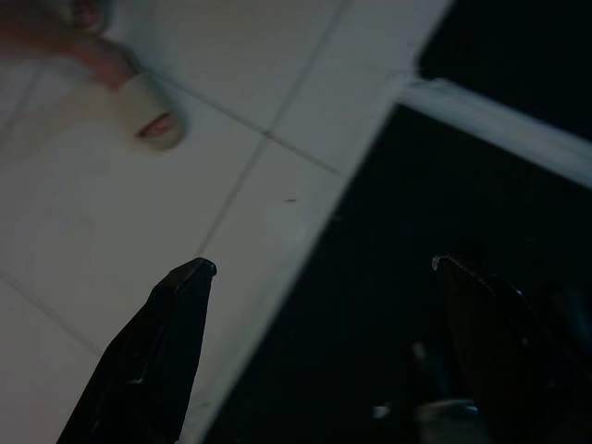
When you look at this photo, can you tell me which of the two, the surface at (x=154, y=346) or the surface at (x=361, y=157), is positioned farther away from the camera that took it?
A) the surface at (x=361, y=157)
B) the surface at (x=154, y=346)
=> A) the surface at (x=361, y=157)
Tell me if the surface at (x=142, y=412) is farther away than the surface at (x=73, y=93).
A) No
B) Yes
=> A) No
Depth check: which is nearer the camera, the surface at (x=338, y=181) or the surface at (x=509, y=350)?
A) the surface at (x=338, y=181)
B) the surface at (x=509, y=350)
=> B) the surface at (x=509, y=350)
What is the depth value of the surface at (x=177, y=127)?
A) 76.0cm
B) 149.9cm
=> A) 76.0cm
